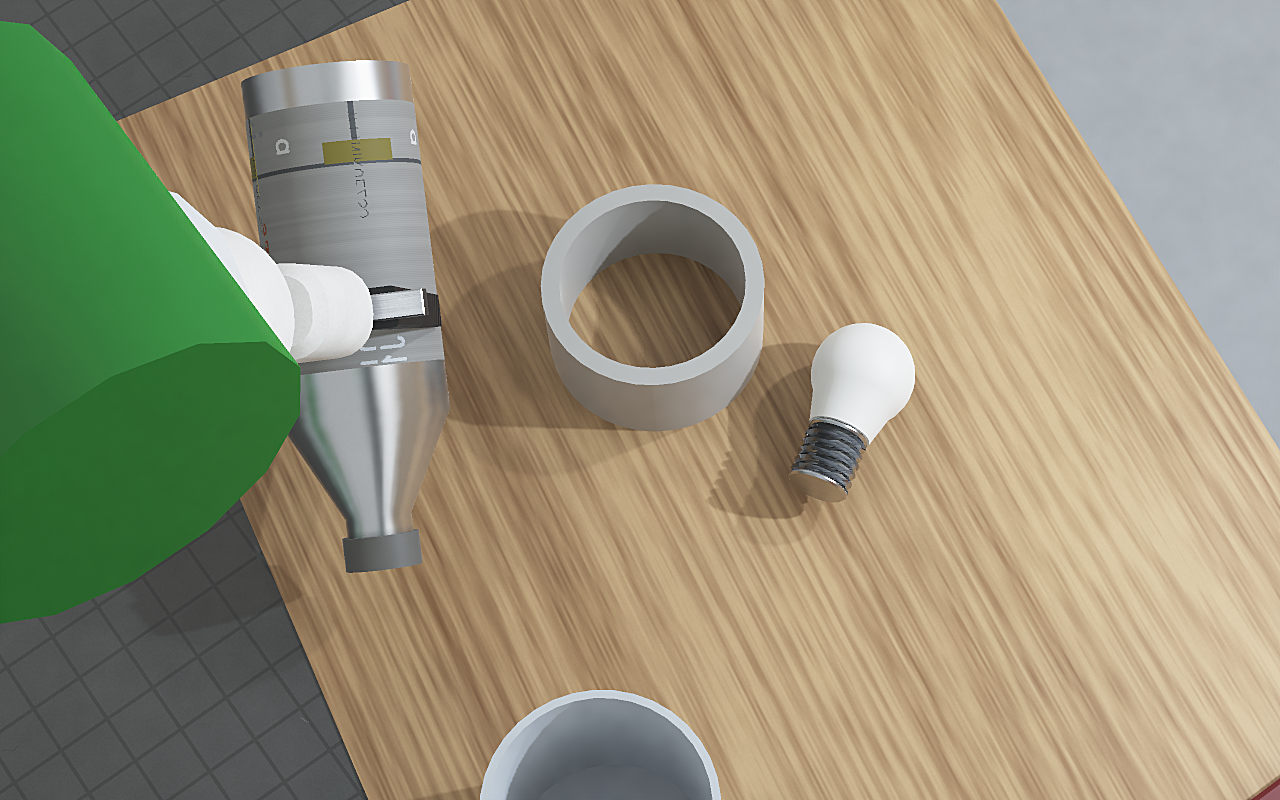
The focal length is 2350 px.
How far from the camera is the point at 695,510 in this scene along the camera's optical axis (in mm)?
968

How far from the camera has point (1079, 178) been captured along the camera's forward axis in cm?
102.2

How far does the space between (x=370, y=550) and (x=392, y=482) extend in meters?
0.03

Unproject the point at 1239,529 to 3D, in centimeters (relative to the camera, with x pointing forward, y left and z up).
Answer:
(95.5, -24.4, -5.3)

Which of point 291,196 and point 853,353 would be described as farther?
point 853,353

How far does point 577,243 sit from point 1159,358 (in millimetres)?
249

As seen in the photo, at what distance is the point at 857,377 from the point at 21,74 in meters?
0.42

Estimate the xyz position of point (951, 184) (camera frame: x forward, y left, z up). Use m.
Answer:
(1.023, -0.136, 0.094)

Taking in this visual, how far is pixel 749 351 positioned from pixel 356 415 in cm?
17.2

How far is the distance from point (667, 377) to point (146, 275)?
0.38 m

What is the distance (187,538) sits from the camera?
65.4cm

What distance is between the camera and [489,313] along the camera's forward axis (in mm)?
1007

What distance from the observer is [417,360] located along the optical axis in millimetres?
897

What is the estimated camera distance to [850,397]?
945mm

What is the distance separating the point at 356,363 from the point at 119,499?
0.28 metres

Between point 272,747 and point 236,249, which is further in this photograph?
point 272,747

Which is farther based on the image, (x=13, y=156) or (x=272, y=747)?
(x=272, y=747)

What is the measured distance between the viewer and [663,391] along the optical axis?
3.100ft

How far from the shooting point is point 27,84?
612 mm

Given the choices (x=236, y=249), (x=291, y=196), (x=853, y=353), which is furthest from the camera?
(x=853, y=353)

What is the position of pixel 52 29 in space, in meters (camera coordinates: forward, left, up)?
(1.074, 0.269, 0.169)

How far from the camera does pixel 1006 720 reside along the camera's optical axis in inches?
36.52

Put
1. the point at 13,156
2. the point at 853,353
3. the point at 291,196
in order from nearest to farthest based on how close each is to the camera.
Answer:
the point at 13,156 → the point at 291,196 → the point at 853,353
